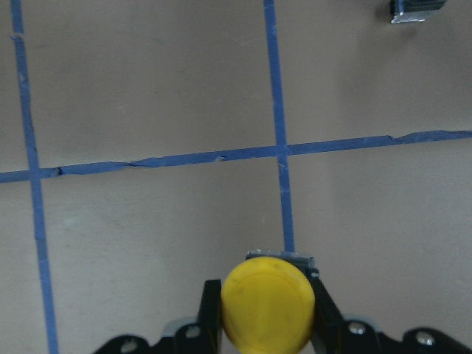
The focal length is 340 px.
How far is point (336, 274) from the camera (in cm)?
33.8
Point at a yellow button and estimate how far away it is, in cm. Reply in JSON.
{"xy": [268, 296], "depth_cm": 13.4}
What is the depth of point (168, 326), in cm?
33.8
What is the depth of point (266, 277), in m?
0.136
